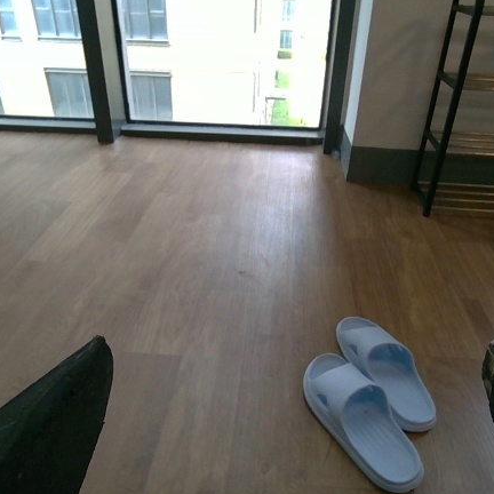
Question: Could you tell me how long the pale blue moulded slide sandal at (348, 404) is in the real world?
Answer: Approximately 226 mm.

